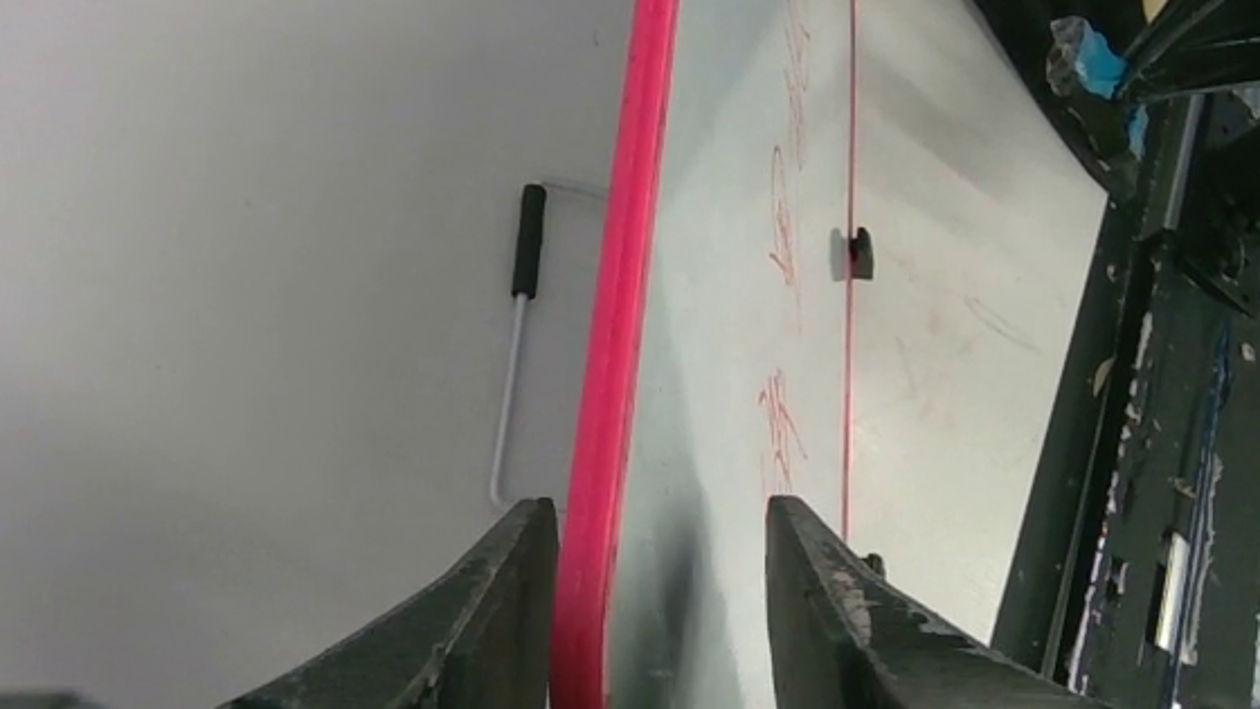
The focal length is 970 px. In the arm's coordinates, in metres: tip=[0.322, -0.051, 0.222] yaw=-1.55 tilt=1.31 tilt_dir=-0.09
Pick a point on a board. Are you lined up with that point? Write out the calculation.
Board: at (714, 410)
Where the gripper would land if lowered straight down: (659, 518)
Offset right in the picture ≈ 0.013 m
Offset up in the picture ≈ 0.023 m
Picture right, in the arm's axes = (cos(yaw), sin(yaw)) = (cos(-1.55), sin(-1.55)) = (0.021, -1.000)
Picture up, in the arm's axes = (-sin(yaw), cos(yaw)) = (1.000, 0.021)
Move = offset right * picture right + offset up * picture up = 0.013 * (0.021, -1.000) + 0.023 * (1.000, 0.021) = (0.023, -0.013) m
New position = tip + move = (0.322, -0.051) + (0.023, -0.013) = (0.345, -0.064) m
Distance to move = sqrt(0.023^2 + (-0.013)^2) = 0.026 m
Lined up (within 0.02 m)? 0.026 >= 0.02, so no
